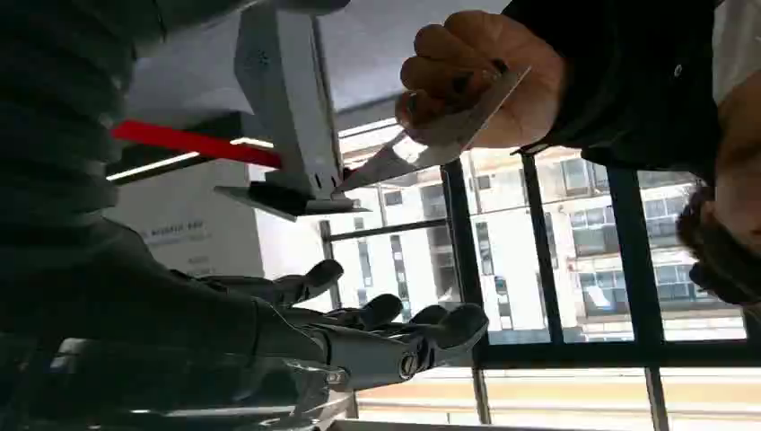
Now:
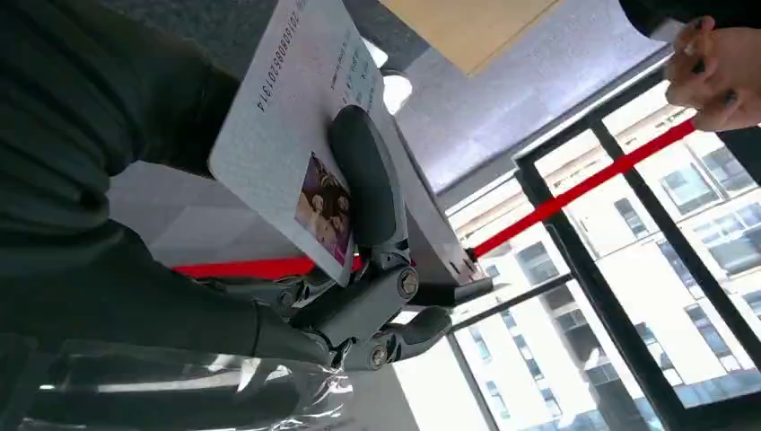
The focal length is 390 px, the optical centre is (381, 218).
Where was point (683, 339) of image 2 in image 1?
[524, 296]
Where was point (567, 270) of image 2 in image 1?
[458, 216]
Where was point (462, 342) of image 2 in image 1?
[349, 253]
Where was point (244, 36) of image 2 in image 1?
out of view
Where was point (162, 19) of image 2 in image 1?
out of view
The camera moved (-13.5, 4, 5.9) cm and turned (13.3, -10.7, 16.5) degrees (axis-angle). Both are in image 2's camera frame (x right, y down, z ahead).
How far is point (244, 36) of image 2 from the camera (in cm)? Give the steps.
In image 1: out of view, so can't triangulate
Depth by eye ≈ 124.5 cm
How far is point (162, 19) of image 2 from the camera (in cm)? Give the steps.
In image 1: out of view, so can't triangulate
Depth by eye ≈ 108.9 cm
